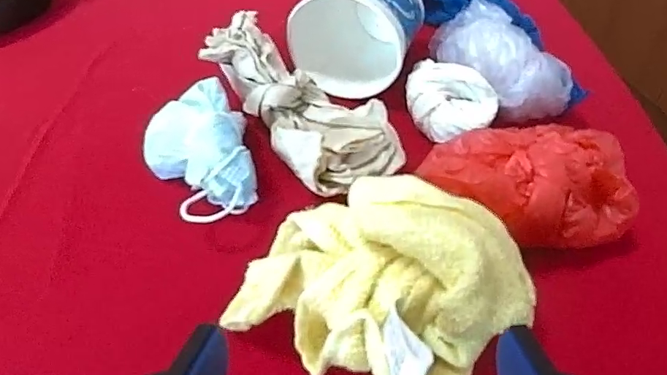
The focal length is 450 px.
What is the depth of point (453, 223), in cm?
13.7
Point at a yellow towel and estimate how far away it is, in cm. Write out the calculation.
Location: (399, 287)
Endpoints: (347, 371), (449, 193)
Apparent span = √((449 − 347)² + (371 − 193)²) = 205 px
Real span ≈ 7.0 cm
Distance = focal length × real span ÷ apparent span = 450 × 7.0 ÷ 205 = 15.4 cm
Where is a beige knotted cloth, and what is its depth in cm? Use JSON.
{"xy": [311, 118], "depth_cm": 22.8}
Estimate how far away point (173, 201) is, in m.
0.212
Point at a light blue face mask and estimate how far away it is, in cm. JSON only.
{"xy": [202, 148], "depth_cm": 19.6}
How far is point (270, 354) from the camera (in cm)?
16.6
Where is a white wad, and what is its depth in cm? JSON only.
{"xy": [450, 97], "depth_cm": 23.9}
